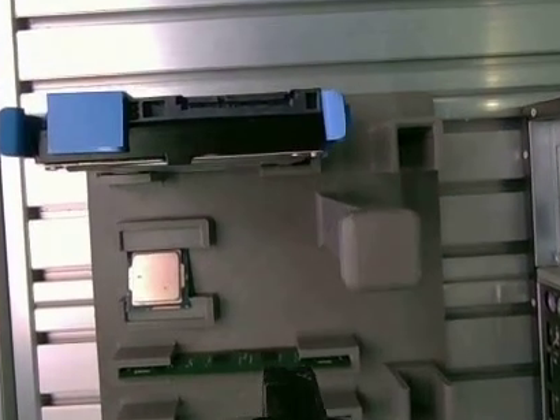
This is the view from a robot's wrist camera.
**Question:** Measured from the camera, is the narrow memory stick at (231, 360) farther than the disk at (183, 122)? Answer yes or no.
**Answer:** Yes

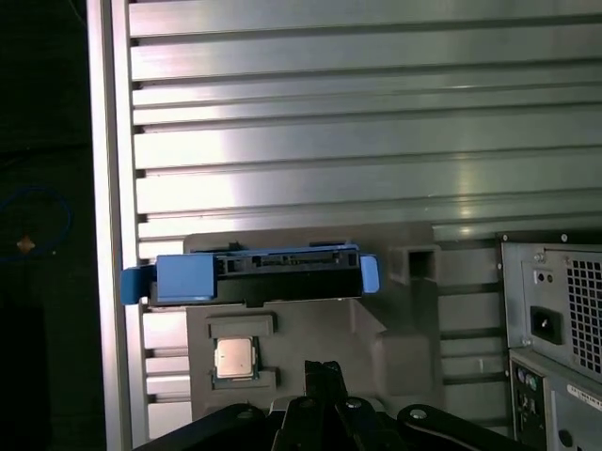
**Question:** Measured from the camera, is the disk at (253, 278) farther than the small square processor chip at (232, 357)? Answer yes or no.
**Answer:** No

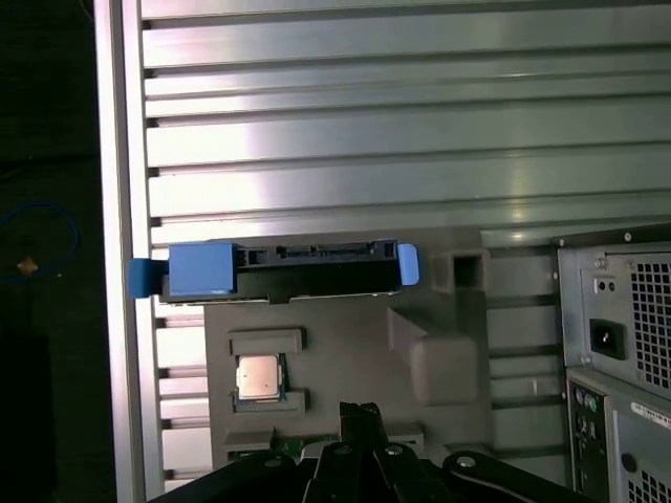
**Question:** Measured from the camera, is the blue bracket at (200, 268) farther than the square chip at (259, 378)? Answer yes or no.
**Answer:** No

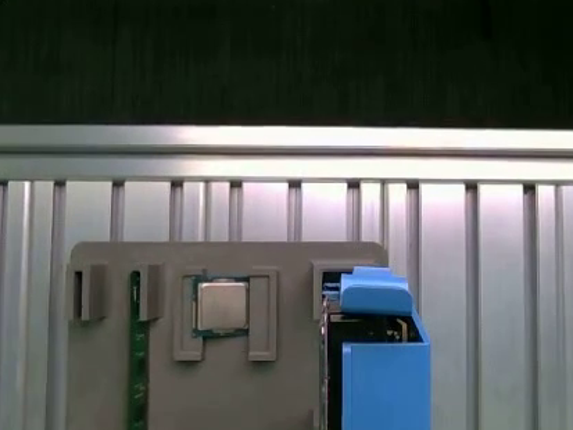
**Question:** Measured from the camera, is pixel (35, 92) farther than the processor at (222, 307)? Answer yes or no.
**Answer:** Yes

